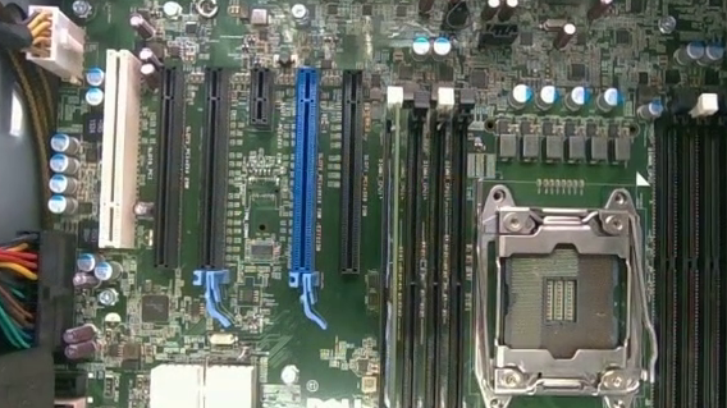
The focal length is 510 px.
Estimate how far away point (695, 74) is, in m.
0.234
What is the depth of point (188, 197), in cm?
22.9
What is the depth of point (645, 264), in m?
0.230
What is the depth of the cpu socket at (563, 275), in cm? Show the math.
Real size ≈ 8.4 cm
Edge pixels: (563, 209), (563, 395)
Size in pixels = 395 - 209 = 186 px
Distance = focal length · real size / size in pixels = 510 · 8.4 / 186 = 23.0 cm
